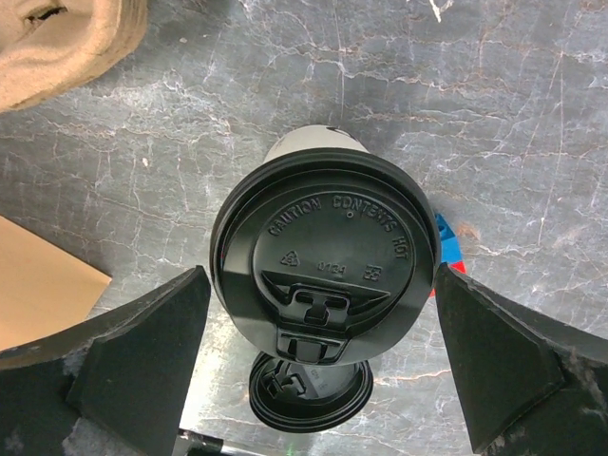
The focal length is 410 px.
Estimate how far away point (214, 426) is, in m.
0.359
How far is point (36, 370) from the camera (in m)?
0.062
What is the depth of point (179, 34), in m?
0.217
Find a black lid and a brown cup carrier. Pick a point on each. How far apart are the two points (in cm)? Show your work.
Black lid: pixel (326, 242), depth ≈ 14.6 cm
Brown cup carrier: pixel (12, 49), depth ≈ 15.4 cm
Gap in the image plane ≈ 13.9 cm
Depth gap = 15.4 - 14.6 = 0.8 cm
Distance = √(gap in the image plane² + depth gap²) = √(13.9² + 0.8²) = 13.9 cm
